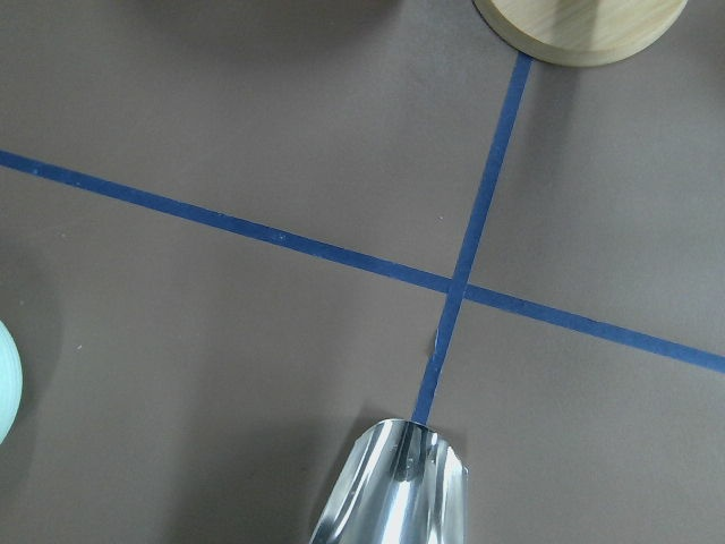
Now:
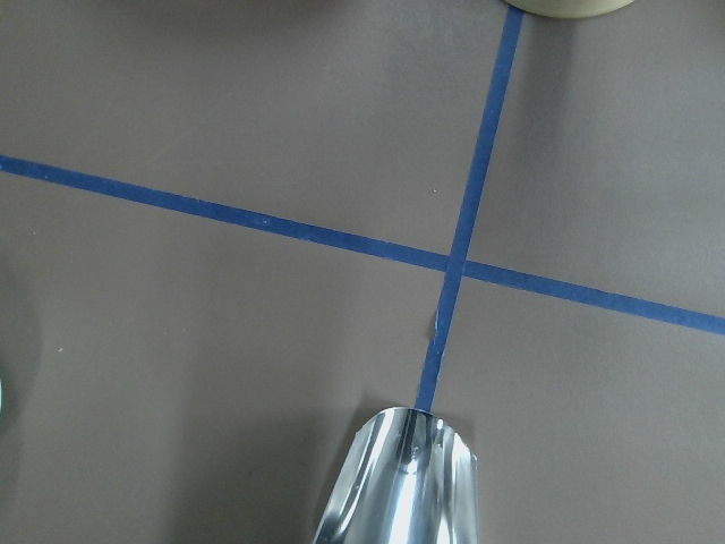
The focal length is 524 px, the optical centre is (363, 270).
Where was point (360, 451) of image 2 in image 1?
[358, 459]
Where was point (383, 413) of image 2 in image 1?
[381, 423]
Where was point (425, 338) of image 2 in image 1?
[425, 355]
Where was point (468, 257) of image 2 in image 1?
[469, 281]
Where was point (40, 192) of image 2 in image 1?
[71, 197]
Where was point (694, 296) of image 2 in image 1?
[679, 330]
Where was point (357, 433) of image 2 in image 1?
[356, 441]
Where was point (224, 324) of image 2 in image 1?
[237, 331]
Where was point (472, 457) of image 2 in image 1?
[464, 469]
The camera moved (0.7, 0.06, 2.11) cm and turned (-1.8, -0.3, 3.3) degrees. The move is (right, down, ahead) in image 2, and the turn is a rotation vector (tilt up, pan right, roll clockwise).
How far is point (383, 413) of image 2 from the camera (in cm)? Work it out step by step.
Match in image 1: (381, 423)
Lens distortion: small
Without the rotation = (381, 423) rotated by (1.8, 0.3, -3.3) degrees = (392, 404)
Parallax in x = 392 − 383 = 9 px, too small to triangulate
Depth ≈ 30.6 cm
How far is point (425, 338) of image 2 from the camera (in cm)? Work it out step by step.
Match in image 1: (425, 355)
Lens distortion: small
Without the rotation = (425, 355) rotated by (1.8, 0.3, -3.3) degrees = (432, 334)
Parallax in x = 432 − 425 = 7 px, too small to triangulate
Depth ≈ 31.6 cm
